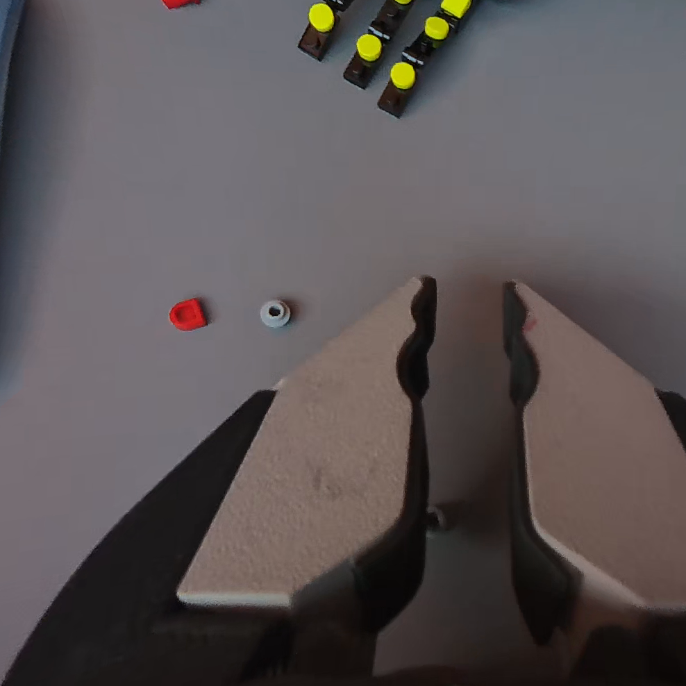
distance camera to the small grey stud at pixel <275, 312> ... 0.169 meters
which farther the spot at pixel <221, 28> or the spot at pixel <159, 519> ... the spot at pixel <221, 28>
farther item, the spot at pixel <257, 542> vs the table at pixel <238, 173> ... the table at pixel <238, 173>
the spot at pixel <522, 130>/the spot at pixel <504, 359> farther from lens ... the spot at pixel <522, 130>
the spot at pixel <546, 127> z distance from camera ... 0.195 meters
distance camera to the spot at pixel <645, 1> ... 0.220 meters
